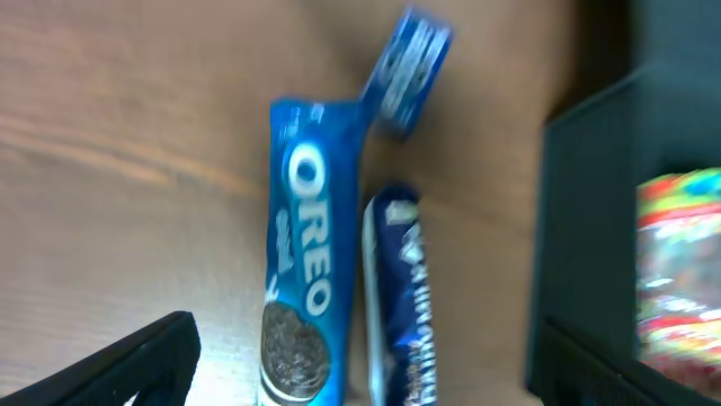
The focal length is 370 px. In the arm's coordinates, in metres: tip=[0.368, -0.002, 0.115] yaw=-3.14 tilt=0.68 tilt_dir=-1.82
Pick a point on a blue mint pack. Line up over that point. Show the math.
Blue mint pack: pixel (401, 350)
Spot straight below the gripper: (325, 307)
Offset right in the picture ≈ 0.044 m
Offset up in the picture ≈ -0.024 m
Picture right, in the arm's axes = (cos(yaw), sin(yaw)) = (cos(-3.14), sin(-3.14)) = (-1.000, -0.002)
Picture up, in the arm's axes = (-sin(yaw), cos(yaw)) = (0.002, -1.000)
Move = offset right * picture right + offset up * picture up = 0.044 * (-1.000, -0.002) + (-0.024) * (0.002, -1.000) = (-0.044, 0.024) m
Target = tip + move = (0.368, -0.002) + (-0.044, 0.024) = (0.324, 0.022) m
Distance to move = sqrt((-0.044)^2 + 0.024^2) = 0.050 m
Lined up already (within 0.02 m)? 0.050 >= 0.02, so no
